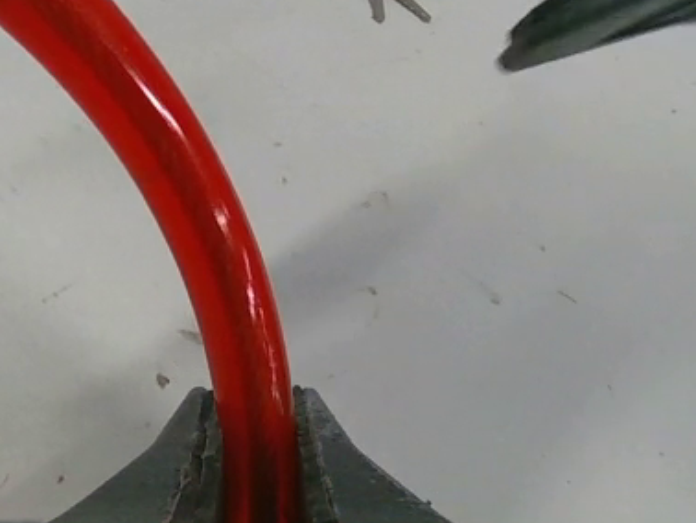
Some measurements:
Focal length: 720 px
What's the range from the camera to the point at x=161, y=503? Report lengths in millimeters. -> 82mm
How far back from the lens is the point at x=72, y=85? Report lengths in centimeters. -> 9.5cm
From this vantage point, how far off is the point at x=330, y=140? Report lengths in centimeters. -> 25.8cm
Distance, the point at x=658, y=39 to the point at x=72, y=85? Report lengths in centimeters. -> 37.8cm
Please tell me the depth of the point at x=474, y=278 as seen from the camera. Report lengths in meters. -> 0.241m
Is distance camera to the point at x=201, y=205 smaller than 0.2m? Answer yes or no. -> yes
